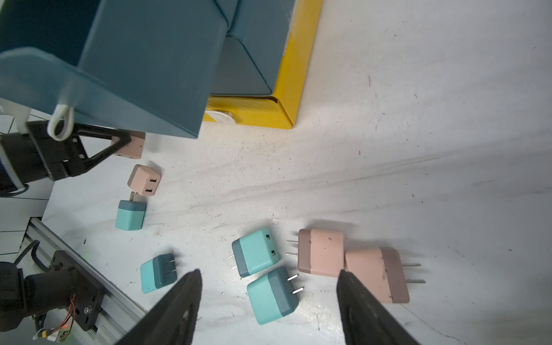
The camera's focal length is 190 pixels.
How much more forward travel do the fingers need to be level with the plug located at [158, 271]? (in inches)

4.9 in or so.

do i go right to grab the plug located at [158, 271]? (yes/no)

no

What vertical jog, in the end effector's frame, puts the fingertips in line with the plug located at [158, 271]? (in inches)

Move 6.1 in down.

